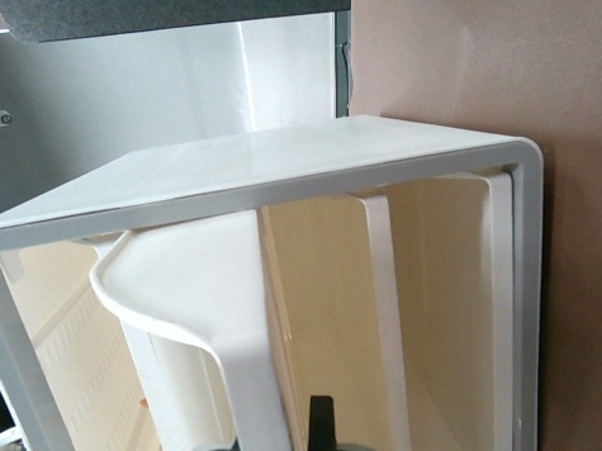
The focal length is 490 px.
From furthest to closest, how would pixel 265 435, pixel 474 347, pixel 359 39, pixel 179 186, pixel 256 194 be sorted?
1. pixel 359 39
2. pixel 474 347
3. pixel 179 186
4. pixel 256 194
5. pixel 265 435

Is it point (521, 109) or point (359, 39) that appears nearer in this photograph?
point (521, 109)

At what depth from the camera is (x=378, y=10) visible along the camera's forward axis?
520 mm

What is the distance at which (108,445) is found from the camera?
33.4 centimetres

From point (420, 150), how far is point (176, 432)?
19.7 cm

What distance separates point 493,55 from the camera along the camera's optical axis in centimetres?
29.7

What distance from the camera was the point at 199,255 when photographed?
0.614ft

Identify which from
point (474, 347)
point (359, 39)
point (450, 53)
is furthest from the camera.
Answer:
point (359, 39)

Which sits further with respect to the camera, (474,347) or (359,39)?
(359,39)

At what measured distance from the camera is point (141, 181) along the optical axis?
0.973 feet

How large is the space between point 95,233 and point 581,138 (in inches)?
9.14

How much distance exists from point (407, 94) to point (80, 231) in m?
0.332

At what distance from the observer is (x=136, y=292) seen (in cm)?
15.9

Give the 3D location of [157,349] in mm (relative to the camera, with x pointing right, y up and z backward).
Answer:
(-72, -63, -248)

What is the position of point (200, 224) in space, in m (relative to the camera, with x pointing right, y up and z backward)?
(-0.046, 0.000, -0.231)

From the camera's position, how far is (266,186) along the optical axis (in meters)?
0.233

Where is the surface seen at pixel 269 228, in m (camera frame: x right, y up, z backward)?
(-0.022, -0.003, -0.341)

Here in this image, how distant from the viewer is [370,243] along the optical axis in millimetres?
253

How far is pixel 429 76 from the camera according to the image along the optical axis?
407mm

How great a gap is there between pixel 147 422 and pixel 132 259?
27.1 cm

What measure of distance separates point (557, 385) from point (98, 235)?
0.856ft

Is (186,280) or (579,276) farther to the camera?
(579,276)

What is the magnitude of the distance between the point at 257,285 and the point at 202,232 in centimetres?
7.7
